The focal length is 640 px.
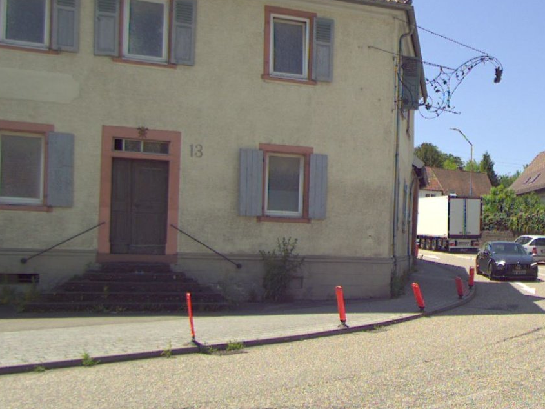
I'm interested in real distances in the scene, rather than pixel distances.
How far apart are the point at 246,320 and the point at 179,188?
14.4 ft

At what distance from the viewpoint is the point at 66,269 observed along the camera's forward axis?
560 inches

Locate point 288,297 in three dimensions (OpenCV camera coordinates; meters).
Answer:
(0.40, 2.08, 14.91)

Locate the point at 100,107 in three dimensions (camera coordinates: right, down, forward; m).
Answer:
(-3.60, -1.97, 14.55)

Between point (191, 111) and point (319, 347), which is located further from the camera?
point (191, 111)

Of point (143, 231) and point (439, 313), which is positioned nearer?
point (439, 313)

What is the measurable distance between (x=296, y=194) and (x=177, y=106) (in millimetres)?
3278

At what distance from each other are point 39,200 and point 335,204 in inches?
252

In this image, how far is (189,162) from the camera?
1479 centimetres

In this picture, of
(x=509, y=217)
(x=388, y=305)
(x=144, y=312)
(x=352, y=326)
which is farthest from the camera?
(x=509, y=217)

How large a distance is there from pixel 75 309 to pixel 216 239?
350cm

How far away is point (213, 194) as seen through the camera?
14.9 meters

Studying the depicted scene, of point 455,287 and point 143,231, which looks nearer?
point 143,231

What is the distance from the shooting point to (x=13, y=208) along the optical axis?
46.5 ft

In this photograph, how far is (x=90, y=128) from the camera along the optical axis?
47.5 ft

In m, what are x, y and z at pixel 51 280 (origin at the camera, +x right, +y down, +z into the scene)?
(-4.52, 1.56, 14.16)

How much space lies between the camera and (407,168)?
2387 cm

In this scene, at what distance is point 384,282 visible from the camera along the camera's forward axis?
50.5ft

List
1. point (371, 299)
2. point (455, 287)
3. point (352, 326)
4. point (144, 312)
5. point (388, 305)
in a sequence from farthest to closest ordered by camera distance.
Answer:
point (455, 287) > point (371, 299) > point (388, 305) > point (144, 312) > point (352, 326)

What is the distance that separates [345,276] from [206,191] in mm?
3775

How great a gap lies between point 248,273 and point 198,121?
348cm

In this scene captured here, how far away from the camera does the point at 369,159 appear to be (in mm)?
15550

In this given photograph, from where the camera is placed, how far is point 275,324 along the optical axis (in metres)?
10.9
